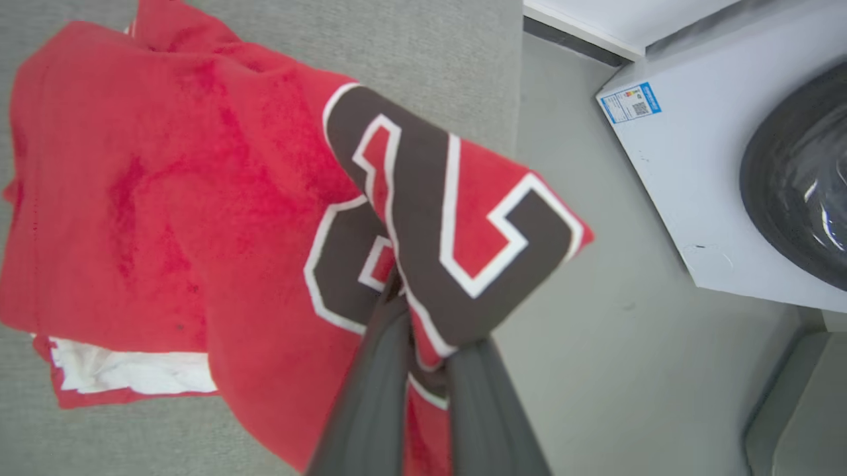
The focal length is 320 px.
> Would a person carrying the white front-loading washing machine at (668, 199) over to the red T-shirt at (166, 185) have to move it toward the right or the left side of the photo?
Left.
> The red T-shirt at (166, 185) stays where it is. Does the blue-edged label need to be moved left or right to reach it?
Left.
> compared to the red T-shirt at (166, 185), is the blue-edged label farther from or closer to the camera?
Farther.
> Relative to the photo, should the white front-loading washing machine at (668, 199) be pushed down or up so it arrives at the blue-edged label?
Up.
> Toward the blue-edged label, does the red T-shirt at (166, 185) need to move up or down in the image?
Up.
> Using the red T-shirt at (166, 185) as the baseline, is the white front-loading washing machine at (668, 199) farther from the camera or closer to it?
Farther.
